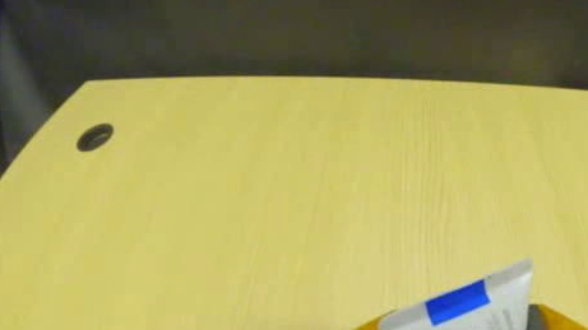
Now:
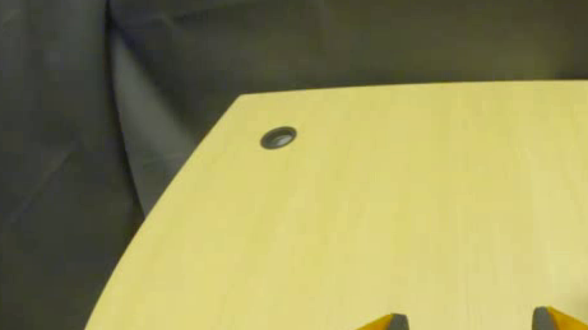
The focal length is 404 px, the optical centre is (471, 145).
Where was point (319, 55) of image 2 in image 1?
[159, 40]
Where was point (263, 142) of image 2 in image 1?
[80, 141]
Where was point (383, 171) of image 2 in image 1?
[167, 194]
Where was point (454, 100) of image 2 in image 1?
[287, 101]
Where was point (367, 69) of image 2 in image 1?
[206, 58]
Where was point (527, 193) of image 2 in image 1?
[318, 245]
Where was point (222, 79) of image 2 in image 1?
[78, 65]
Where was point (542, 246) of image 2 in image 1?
out of view
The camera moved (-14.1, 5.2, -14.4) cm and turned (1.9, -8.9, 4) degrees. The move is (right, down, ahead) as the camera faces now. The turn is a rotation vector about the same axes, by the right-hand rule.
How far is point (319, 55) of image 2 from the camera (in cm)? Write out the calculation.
Same point in image 1: (159, 40)
Lens distortion: too large to triangulate
Depth ≈ 70.3 cm
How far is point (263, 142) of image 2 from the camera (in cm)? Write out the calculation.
Same point in image 1: (80, 141)
Lens distortion: too large to triangulate
Depth ≈ 57.9 cm
